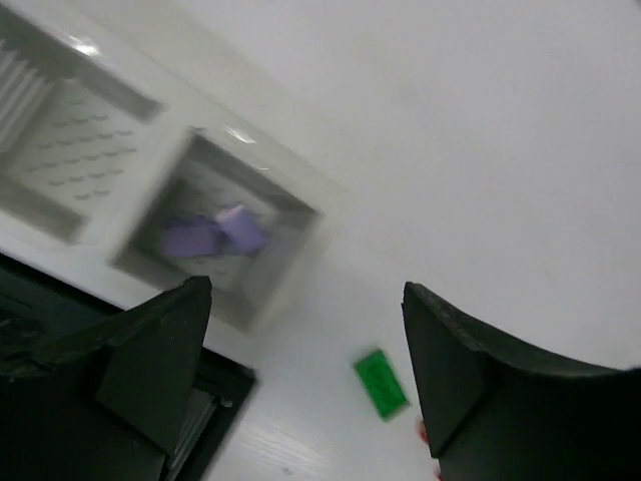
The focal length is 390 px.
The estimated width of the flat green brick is 33 mm.
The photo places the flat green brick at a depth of 366 mm.
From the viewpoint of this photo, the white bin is 270 mm away.
